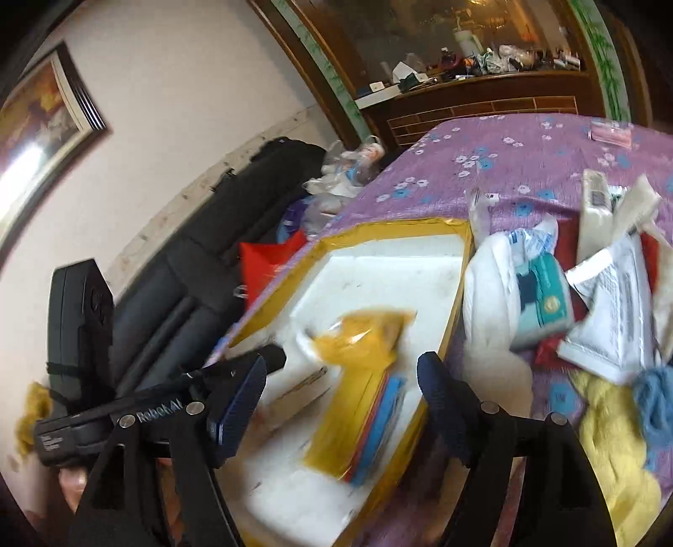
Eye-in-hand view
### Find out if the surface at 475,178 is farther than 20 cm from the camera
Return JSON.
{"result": true}

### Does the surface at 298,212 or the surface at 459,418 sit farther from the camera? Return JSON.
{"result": "surface at 298,212"}

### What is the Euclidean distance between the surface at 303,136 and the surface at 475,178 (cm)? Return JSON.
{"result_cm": 144.6}

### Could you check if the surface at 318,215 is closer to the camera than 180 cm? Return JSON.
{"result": true}

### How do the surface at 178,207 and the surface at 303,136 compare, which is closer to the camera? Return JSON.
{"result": "surface at 178,207"}

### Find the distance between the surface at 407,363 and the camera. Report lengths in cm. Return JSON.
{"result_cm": 17.7}

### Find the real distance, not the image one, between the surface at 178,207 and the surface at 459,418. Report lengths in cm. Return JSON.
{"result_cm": 137.6}

